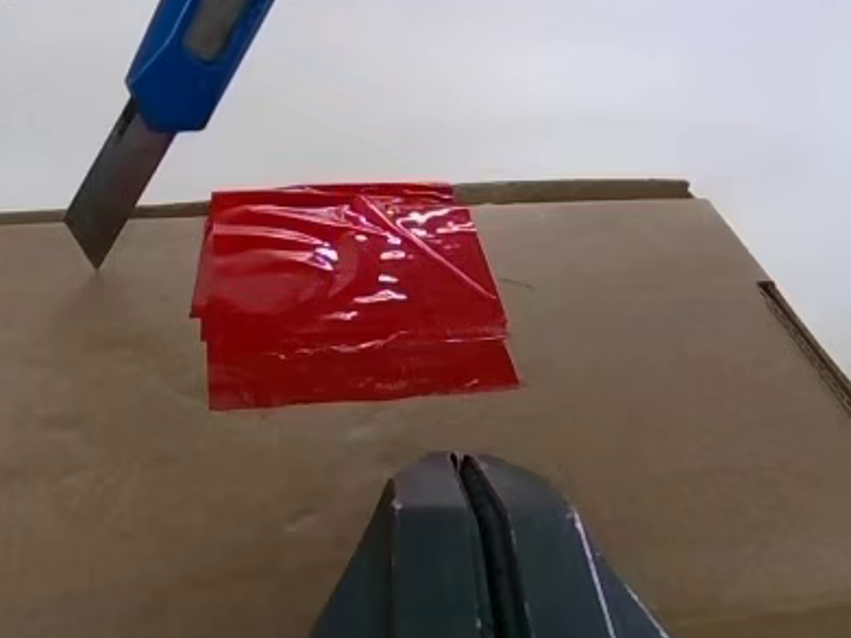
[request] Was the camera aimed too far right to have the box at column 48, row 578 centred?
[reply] yes
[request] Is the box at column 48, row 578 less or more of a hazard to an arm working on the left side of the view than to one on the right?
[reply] more
